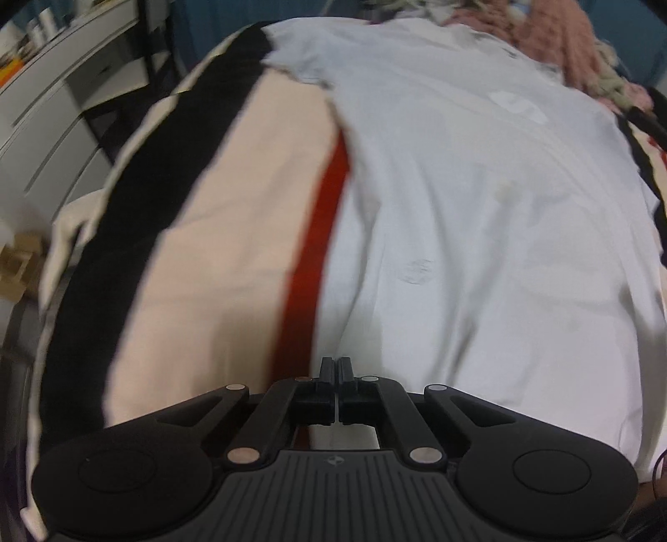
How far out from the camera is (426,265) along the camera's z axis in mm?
245

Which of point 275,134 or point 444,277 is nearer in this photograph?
point 444,277

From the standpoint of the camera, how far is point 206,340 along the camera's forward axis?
21.5 cm

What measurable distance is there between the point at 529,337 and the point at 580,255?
132 millimetres

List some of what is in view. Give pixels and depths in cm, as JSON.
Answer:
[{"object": "white T-shirt", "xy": [480, 217], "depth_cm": 27.0}]

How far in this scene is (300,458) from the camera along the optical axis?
2.39 inches

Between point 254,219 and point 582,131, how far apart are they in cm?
55.5

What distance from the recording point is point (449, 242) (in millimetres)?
256

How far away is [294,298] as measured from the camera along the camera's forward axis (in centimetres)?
23.1

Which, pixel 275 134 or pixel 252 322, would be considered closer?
pixel 252 322

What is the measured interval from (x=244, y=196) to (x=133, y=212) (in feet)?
0.368

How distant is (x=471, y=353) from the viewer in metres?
0.218

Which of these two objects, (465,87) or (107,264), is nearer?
(107,264)

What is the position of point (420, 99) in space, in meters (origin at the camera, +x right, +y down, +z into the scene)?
(0.106, -0.246, 0.333)

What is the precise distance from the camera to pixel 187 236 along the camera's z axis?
0.244 meters

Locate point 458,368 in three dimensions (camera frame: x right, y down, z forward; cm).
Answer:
(8.9, 5.6, 21.4)

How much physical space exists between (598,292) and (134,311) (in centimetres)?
43.9

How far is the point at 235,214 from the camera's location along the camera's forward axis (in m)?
0.259
